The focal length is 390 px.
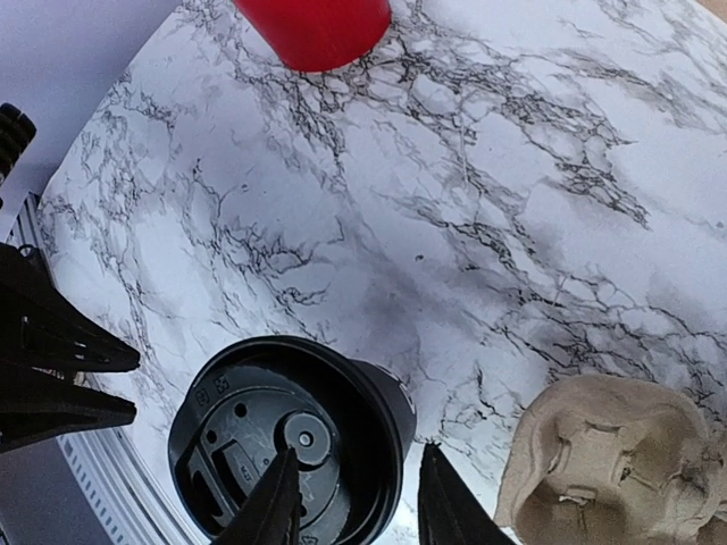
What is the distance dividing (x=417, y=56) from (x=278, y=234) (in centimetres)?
16.6

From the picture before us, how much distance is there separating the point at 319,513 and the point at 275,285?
177mm

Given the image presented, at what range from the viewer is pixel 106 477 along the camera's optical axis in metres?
0.292

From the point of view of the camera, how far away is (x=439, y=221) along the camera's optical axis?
232 millimetres

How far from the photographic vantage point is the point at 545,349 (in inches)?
7.79

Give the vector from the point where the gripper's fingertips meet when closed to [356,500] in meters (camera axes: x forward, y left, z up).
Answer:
(0.007, 0.001, -0.015)

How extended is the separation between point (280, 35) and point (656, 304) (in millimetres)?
304

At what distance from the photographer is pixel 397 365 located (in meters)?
0.225

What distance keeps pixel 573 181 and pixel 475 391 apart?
0.138 m

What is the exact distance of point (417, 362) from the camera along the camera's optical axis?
0.221 metres

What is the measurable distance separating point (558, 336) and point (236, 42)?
371 millimetres

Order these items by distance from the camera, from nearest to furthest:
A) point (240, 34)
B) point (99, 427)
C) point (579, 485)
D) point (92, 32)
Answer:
1. point (99, 427)
2. point (579, 485)
3. point (240, 34)
4. point (92, 32)

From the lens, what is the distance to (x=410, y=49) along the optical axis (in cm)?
26.2

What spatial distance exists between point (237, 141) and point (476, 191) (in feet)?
0.630

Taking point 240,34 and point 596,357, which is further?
point 240,34

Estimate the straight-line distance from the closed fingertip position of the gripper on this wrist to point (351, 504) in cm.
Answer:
1.8

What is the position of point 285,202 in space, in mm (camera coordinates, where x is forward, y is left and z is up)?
(271, 49, 47)

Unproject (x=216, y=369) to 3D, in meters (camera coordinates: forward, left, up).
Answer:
(0.124, 0.046, -0.034)

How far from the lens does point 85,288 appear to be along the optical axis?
1.116 ft

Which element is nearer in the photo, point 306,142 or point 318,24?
point 318,24

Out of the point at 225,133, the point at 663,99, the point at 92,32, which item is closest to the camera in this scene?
the point at 663,99

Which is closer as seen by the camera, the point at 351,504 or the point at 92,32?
the point at 351,504

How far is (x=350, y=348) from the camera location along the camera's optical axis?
0.236 m

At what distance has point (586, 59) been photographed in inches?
8.47

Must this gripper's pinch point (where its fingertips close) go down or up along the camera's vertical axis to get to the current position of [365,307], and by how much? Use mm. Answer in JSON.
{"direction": "up", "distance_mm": 29}

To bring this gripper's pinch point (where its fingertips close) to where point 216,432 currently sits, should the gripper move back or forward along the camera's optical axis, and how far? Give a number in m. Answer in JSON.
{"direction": "forward", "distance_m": 0.026}

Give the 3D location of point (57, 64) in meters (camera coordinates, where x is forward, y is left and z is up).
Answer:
(0.345, 0.372, 0.256)
